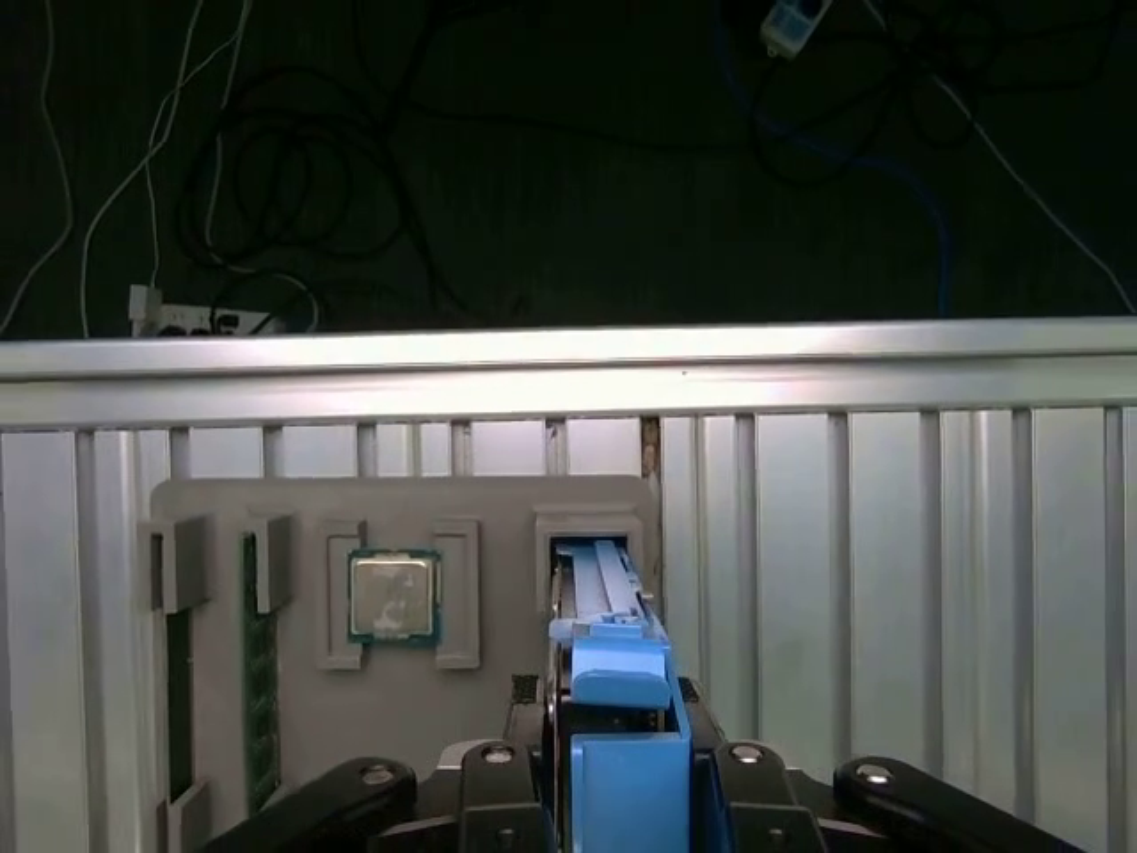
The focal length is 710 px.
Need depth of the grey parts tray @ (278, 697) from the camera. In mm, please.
around 289 millimetres
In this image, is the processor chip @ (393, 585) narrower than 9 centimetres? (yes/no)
yes
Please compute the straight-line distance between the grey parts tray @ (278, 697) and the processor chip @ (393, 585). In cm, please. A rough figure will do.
around 7 centimetres
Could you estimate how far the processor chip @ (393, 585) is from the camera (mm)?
around 277 millimetres
